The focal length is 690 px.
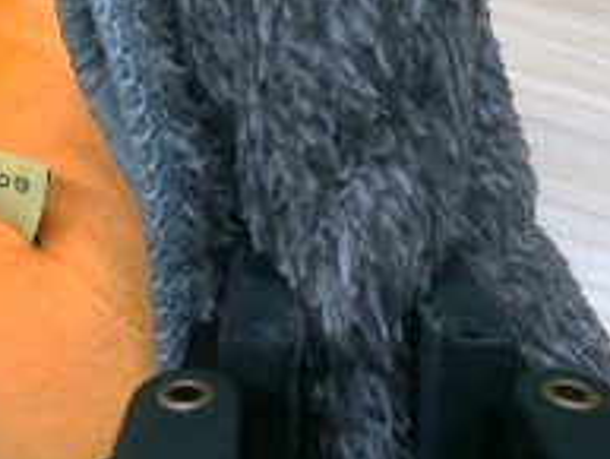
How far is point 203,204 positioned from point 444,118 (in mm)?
32

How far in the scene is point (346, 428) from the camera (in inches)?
3.21

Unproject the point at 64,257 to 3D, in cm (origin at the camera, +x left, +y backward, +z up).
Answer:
(3.3, -9.4, -0.4)

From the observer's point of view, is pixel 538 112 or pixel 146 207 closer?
pixel 146 207

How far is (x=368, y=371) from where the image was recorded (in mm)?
82

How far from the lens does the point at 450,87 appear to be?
0.084 metres

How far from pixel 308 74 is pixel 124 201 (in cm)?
3.2

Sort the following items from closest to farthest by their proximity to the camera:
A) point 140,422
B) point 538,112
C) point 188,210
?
1. point 140,422
2. point 188,210
3. point 538,112

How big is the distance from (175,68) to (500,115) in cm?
5.2

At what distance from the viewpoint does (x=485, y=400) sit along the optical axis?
7.6 cm

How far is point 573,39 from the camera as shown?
251 millimetres

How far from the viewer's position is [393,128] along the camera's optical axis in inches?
3.25

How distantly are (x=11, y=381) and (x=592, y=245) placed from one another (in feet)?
0.579

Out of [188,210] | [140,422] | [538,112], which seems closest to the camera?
[140,422]

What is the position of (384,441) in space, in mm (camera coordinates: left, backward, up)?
(-9, -82, -25)

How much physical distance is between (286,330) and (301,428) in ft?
0.045

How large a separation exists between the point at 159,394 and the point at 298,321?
0.062 feet

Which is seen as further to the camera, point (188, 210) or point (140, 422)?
point (188, 210)

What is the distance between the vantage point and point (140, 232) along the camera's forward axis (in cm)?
9.3

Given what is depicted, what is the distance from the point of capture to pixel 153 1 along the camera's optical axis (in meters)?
0.090

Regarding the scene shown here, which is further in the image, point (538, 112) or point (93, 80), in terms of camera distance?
point (538, 112)

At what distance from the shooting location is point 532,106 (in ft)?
0.780

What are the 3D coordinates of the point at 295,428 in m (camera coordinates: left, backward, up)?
(0.001, -0.078, -0.023)
